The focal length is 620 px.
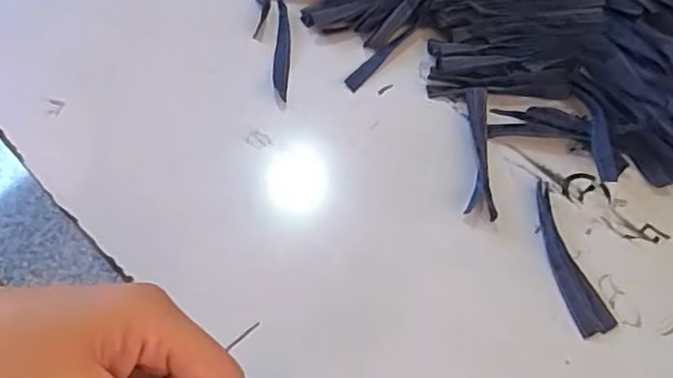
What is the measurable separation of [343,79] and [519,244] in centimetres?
15.1

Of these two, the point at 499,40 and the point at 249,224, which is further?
the point at 499,40

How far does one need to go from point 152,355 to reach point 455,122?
0.766 ft

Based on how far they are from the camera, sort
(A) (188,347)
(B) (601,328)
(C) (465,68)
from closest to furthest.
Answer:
(A) (188,347) < (B) (601,328) < (C) (465,68)

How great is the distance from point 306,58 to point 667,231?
0.793 ft

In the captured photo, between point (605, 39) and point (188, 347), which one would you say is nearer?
point (188, 347)

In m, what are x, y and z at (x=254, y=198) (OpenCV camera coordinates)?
(-0.048, 0.005, 0.366)

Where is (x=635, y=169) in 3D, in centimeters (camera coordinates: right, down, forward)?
(17.7, -1.1, 36.6)

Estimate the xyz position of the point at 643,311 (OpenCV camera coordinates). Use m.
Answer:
(0.162, 0.064, 0.327)

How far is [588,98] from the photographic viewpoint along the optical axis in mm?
382

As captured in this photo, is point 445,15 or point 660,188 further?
point 445,15

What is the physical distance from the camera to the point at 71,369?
8.58 inches

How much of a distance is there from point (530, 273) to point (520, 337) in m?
0.035

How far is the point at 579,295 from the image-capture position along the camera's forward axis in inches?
12.92

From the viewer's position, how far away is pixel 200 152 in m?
0.376

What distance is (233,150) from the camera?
37.7cm

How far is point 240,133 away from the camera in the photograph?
1.251 feet

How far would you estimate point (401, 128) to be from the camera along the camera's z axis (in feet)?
1.254

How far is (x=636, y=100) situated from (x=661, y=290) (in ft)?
0.387

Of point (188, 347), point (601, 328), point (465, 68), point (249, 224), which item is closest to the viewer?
point (188, 347)

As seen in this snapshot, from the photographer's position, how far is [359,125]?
38.2 cm

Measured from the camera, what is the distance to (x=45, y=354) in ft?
0.712

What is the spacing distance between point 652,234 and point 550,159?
7.0 cm
